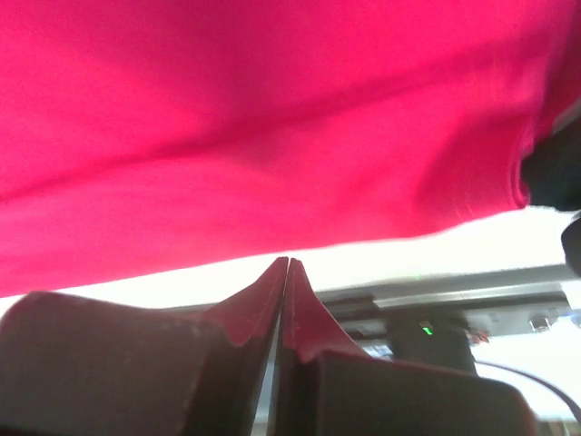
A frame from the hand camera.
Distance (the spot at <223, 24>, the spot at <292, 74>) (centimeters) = 2.8
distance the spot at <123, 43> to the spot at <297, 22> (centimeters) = 5.7
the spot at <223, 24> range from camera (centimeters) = 11.1
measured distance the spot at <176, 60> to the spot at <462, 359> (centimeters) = 33.7
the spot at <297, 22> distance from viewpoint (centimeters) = 11.2
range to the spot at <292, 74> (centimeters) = 12.6
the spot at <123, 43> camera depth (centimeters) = 11.4
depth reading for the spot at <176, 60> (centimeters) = 12.1
